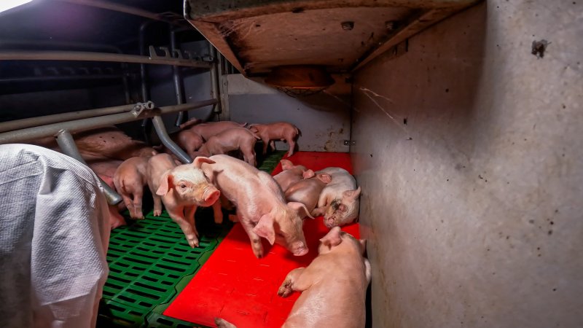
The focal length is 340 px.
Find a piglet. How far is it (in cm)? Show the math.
Position in the image: (257, 204)
Edge pixels: (212, 156), (305, 254)
Size in pixels = sqrt((305 - 212)**2 + (254 - 156)**2) = 135 px
Actual size ~ 38.3 cm
Depth = focal length * actual size / size in pixels = 340 * 38.3 / 135 = 96.5 cm
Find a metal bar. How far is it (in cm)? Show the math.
Position in the image: (177, 80)
Edge pixels: (172, 29), (181, 123)
Size in pixels = sqrt((181 - 172)**2 + (123 - 29)**2) = 94 px
Actual size ~ 48.6 cm
Depth = focal length * actual size / size in pixels = 340 * 48.6 / 94 = 175.8 cm
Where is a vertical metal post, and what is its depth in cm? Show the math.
Position in the image: (144, 82)
Edge pixels: (143, 23), (149, 144)
Size in pixels = sqrt((149 - 143)**2 + (144 - 23)**2) = 121 px
Actual size ~ 62.2 cm
Depth = focal length * actual size / size in pixels = 340 * 62.2 / 121 = 174.8 cm
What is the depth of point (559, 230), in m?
0.396
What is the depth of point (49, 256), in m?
0.477
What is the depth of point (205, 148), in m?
1.532
